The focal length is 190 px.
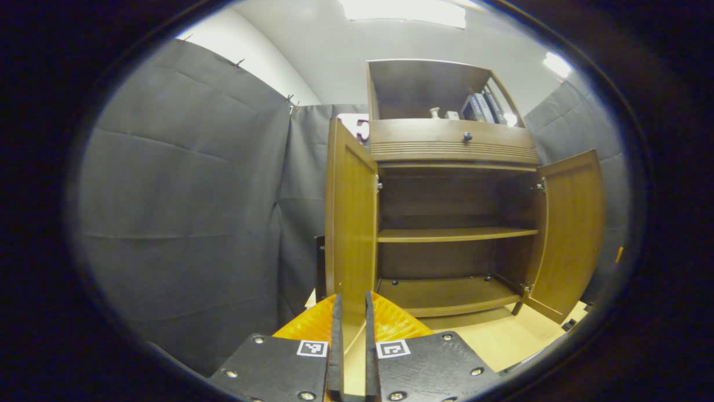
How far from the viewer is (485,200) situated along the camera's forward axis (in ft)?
2.33

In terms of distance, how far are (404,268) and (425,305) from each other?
250 millimetres

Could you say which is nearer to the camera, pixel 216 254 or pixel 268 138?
pixel 216 254

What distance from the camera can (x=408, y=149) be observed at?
50.4 cm

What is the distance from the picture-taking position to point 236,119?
0.68 metres

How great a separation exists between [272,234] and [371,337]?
3.212 ft

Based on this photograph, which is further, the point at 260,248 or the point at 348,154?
the point at 260,248

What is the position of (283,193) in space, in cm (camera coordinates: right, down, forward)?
(-42.0, -5.0, 99.5)

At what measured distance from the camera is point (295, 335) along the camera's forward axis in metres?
0.07

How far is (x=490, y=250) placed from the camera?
0.68 metres

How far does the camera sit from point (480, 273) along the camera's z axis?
2.216ft

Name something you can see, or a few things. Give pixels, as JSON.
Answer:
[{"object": "wooden shoe cabinet", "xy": [451, 233]}]

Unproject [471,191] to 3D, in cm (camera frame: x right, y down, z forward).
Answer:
(51.7, -5.0, 72.4)

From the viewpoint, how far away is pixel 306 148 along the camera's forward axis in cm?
102.4

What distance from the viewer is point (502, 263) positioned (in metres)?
0.58

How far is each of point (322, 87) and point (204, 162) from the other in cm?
189.8

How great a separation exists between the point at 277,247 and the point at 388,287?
64.9 centimetres

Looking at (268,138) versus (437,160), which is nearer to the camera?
(437,160)
